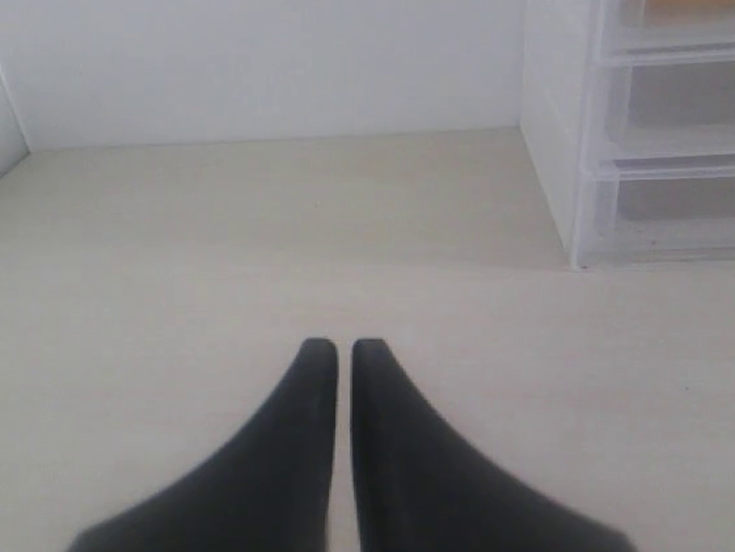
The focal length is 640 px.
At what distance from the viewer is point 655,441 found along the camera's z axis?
0.335 meters

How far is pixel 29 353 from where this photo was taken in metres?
0.431

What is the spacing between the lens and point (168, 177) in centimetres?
64.1

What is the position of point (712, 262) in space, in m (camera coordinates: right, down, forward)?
(0.235, -0.010, 0.452)

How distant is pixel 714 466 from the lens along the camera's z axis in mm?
320

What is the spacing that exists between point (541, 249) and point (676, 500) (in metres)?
0.211

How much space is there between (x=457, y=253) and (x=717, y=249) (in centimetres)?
17.4

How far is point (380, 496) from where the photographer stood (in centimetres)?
6.9

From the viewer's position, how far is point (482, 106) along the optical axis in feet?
2.128

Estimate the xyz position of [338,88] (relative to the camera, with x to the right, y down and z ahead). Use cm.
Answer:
(-2.9, -19.1, 64.6)

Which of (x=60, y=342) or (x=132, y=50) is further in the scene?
(x=132, y=50)

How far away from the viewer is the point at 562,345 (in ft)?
1.299

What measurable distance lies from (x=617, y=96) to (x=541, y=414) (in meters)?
0.195

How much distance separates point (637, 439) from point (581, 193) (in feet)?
0.536

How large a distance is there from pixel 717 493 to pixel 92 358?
0.360 metres

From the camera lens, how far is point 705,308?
0.414 meters

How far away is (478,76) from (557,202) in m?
0.200

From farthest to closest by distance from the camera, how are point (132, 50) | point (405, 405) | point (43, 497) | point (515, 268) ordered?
point (132, 50) > point (515, 268) > point (43, 497) > point (405, 405)

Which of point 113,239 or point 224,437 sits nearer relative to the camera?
point 224,437

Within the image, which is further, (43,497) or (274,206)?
(274,206)

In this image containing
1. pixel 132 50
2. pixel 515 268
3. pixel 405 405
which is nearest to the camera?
pixel 405 405

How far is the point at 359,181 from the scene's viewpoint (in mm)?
597

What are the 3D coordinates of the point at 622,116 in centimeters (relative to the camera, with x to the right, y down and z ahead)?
(15.7, -9.9, 39.9)
